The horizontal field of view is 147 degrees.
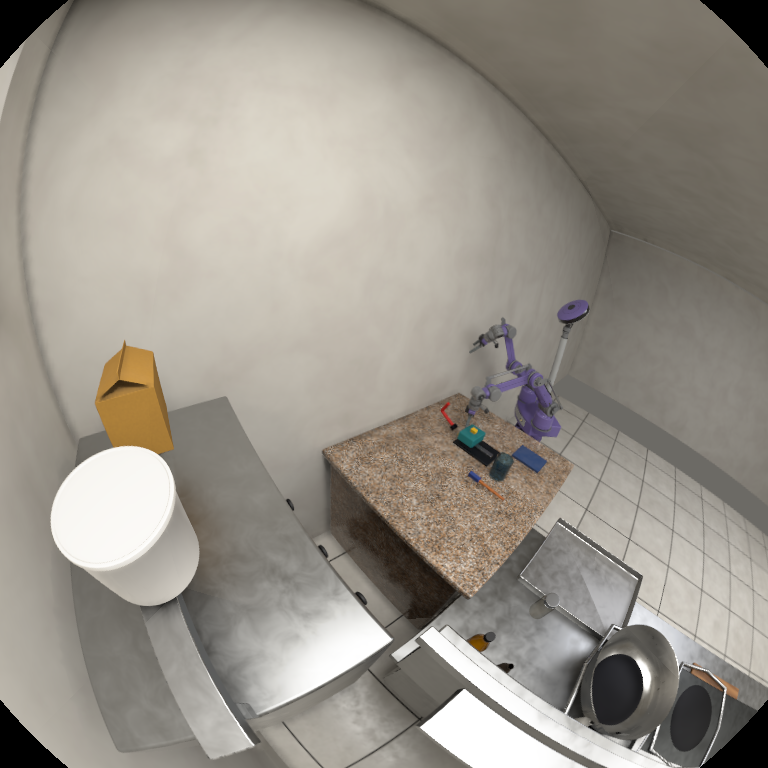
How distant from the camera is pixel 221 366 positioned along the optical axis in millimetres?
990

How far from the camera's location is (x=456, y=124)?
1.081 metres

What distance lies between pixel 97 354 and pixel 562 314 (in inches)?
95.15

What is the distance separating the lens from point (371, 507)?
129.5cm

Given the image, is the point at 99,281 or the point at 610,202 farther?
the point at 610,202

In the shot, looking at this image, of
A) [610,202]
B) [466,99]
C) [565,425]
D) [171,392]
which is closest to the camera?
[171,392]

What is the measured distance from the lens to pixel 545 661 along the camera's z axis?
654 mm

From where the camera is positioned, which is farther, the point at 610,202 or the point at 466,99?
the point at 610,202

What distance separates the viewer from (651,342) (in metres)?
3.800

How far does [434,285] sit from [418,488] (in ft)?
3.469

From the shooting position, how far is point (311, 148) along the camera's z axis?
799mm

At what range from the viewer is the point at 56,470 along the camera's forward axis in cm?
46.4

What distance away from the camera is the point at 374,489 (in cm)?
136.3

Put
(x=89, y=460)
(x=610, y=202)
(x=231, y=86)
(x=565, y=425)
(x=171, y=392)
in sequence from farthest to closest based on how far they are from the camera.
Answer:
1. (x=565, y=425)
2. (x=610, y=202)
3. (x=171, y=392)
4. (x=231, y=86)
5. (x=89, y=460)

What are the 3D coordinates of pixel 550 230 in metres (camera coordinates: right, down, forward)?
(1.518, -1.400, 2.191)

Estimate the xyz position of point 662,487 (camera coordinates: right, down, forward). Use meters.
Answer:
(3.656, 1.359, 2.550)

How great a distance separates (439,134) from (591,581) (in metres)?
2.229

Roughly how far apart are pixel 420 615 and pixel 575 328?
473.3 centimetres

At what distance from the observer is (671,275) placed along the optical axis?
10.448ft

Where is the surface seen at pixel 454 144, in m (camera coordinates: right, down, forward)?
(0.355, -1.207, 1.143)

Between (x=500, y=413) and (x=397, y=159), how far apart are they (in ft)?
9.414

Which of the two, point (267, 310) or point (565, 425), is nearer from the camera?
point (267, 310)

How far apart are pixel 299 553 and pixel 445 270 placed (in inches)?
58.86
